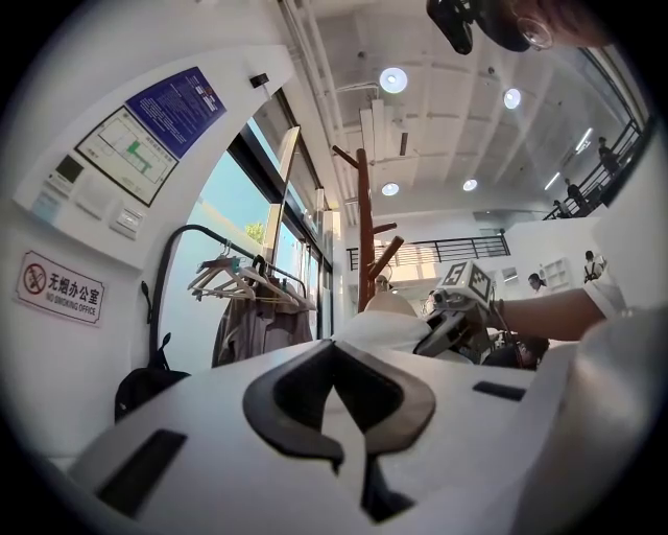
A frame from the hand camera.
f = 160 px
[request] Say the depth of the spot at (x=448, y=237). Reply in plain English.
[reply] Seen from the camera, the spot at (x=448, y=237) lies at a depth of 4.613 m.
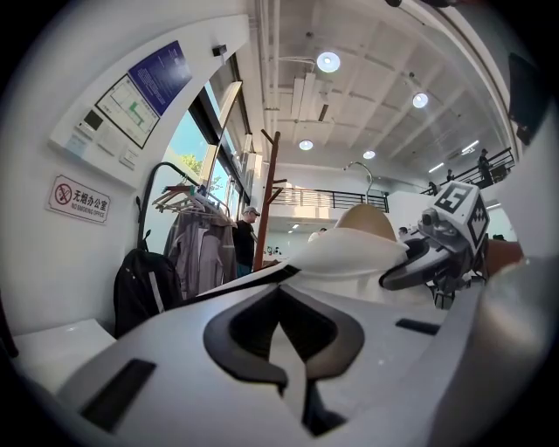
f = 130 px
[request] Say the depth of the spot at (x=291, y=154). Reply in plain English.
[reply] Seen from the camera, the spot at (x=291, y=154) lies at a depth of 5.302 m.
